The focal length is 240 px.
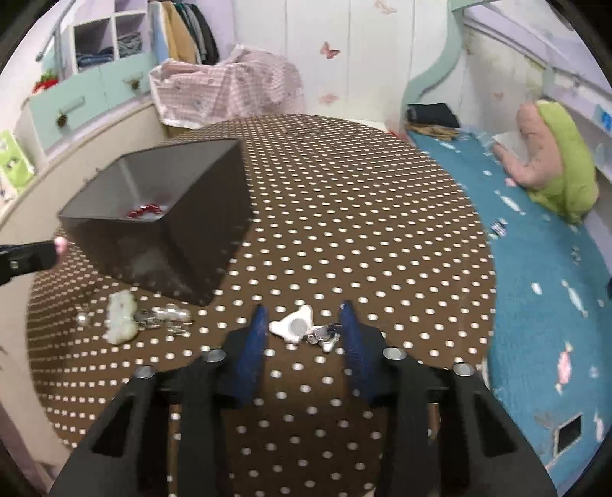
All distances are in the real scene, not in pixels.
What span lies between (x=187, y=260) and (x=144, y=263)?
0.033 m

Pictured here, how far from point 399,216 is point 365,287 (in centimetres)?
8.1

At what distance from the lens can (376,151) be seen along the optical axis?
28.0cm

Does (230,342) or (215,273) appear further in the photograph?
(215,273)

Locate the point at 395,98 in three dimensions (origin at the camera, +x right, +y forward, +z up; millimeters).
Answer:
(637, 1259, 1059)

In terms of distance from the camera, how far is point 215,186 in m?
0.127

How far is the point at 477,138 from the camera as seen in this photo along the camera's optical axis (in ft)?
3.859

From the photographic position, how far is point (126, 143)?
0.727 metres

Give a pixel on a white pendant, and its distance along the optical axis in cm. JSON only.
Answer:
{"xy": [293, 325], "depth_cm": 12.6}

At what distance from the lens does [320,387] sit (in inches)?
4.06

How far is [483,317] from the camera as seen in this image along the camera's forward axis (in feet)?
0.384

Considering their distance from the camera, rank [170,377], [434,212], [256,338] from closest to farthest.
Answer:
[170,377]
[256,338]
[434,212]

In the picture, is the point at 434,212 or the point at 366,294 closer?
the point at 366,294

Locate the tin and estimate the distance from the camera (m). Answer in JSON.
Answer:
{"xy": [199, 249], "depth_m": 0.122}

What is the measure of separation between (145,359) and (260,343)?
0.081 metres

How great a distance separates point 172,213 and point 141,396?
0.257 ft

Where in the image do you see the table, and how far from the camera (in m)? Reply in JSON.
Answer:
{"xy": [344, 210], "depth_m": 0.195}

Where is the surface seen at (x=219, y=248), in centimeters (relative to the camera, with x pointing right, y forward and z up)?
(-5.2, 14.3, 0.4)

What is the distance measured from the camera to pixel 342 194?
0.698ft

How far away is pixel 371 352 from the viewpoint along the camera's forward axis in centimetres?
7.8
